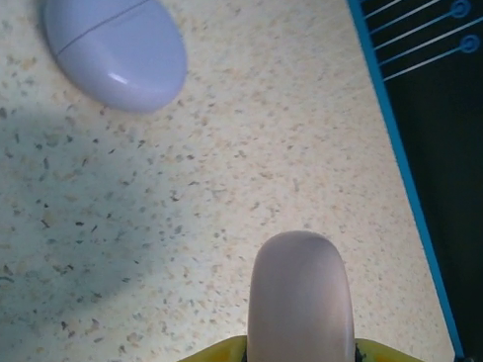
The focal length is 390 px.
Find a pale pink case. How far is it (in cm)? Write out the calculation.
Pixel: (299, 320)
Opposite edges: (247, 344), (355, 344)
Apparent span = 355 - 247 = 108 px
Real span: about 2.1 cm
Distance from the camera = focal length * real span / apparent span = 390 * 2.1 / 108 = 7.6 cm
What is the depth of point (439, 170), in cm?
44.9
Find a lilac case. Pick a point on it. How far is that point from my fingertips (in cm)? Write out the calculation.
Where the fingertips would meet: at (302, 361), depth: about 9.3 cm
Lilac case: at (115, 45), depth: about 12.5 cm
Forward = object depth - fingertip depth = 12.5 - 9.3 = 3.2 cm
Right of the fingertips: about -6.1 cm
Down from the fingertips: about -9.1 cm
Distance = sqrt(forward^2 + right^2 + down^2) = sqrt(3.2^2 + (-6.1)^2 + (-9.1)^2) = 11.4 cm
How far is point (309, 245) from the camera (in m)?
0.077
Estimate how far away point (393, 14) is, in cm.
42.6
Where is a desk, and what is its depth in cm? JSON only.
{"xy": [227, 162], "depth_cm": 18.8}
